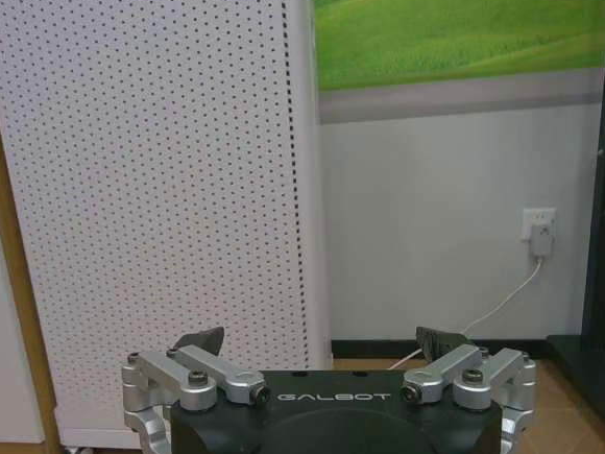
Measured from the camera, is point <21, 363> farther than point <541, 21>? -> no
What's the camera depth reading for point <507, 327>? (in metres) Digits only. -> 1.14
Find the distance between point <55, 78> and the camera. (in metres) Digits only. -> 0.68
